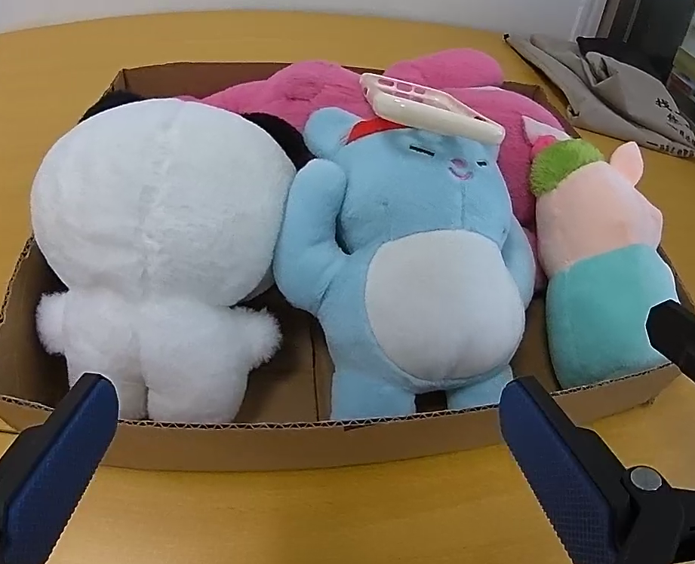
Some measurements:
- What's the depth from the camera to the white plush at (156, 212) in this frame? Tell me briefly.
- Approximately 7.8 inches.
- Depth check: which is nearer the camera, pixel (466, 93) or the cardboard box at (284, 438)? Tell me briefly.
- The nearer one is the cardboard box at (284, 438).
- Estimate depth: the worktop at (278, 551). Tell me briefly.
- I'd estimate 8.6 inches.
